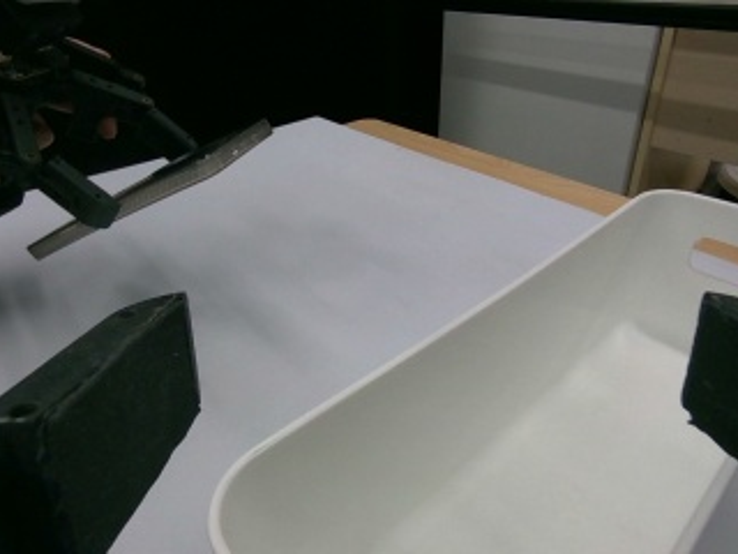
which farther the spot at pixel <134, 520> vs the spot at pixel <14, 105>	the spot at pixel <14, 105>
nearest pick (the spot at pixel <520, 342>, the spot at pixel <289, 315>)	the spot at pixel <520, 342>
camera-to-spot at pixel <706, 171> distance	71.1in
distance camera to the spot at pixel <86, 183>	10.9in
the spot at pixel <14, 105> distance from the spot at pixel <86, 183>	2.2in
